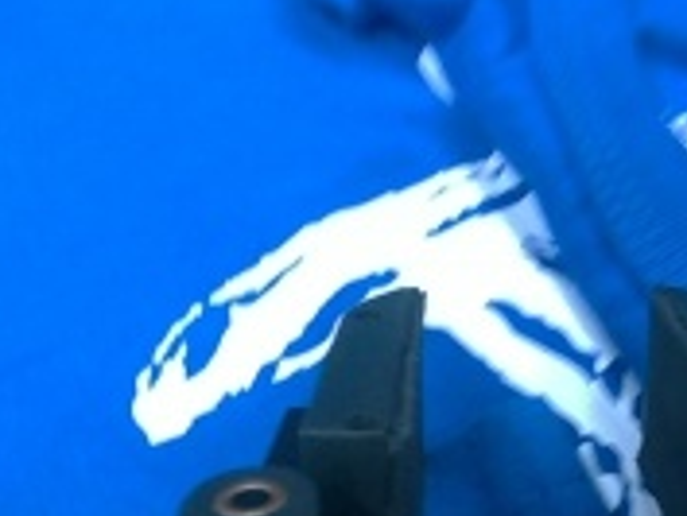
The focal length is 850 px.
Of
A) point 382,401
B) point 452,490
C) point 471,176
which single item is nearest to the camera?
point 382,401

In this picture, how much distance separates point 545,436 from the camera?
0.11 meters

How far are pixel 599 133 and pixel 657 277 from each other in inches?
0.89

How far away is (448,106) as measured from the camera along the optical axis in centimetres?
13.6

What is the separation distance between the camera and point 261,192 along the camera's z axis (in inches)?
5.26

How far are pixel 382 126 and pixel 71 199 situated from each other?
0.05m

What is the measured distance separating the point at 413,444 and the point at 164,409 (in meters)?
0.05

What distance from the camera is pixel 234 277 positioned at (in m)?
0.13

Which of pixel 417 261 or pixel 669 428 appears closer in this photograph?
pixel 669 428

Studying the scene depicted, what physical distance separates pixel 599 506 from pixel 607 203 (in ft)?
0.14

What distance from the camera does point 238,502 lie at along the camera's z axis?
0.07m

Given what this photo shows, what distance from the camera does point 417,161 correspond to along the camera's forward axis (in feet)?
0.43

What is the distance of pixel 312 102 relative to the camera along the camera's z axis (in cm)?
14.0

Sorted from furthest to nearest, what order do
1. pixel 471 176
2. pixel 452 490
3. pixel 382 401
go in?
pixel 471 176, pixel 452 490, pixel 382 401

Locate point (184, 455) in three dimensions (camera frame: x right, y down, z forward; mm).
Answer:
(-21, 27, 115)

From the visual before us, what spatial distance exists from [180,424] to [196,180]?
0.04 m

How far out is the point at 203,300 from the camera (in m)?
0.13

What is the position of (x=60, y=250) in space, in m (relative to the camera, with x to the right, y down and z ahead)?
(-0.042, -0.001, 0.134)

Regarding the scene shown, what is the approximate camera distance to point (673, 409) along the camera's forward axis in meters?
0.08

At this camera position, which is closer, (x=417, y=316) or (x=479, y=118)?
(x=417, y=316)

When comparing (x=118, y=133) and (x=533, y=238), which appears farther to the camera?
(x=118, y=133)

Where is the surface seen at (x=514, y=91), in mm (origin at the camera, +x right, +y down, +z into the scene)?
(25, -24, 123)
